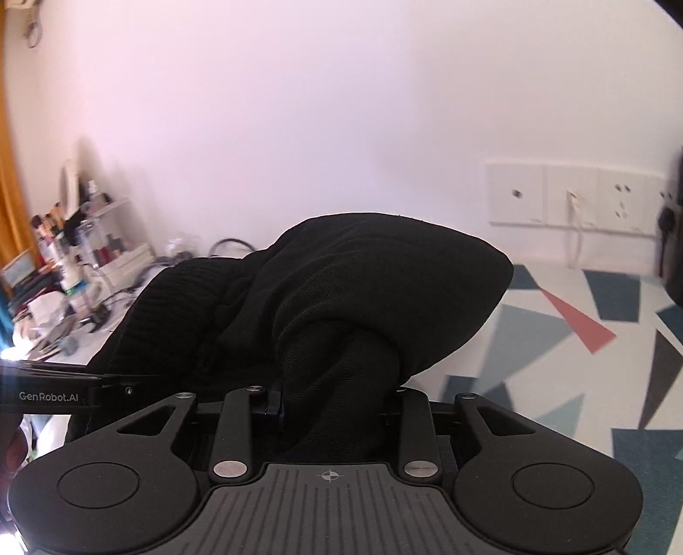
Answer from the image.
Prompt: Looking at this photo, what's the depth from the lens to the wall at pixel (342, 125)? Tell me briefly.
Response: Approximately 0.472 meters.

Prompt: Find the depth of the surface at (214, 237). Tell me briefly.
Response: 0.747 meters or so.

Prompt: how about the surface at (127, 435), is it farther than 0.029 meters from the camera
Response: yes

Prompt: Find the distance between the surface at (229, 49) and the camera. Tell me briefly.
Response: About 0.450 meters from the camera.

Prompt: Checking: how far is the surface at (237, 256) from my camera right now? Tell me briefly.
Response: Its depth is about 0.718 meters.

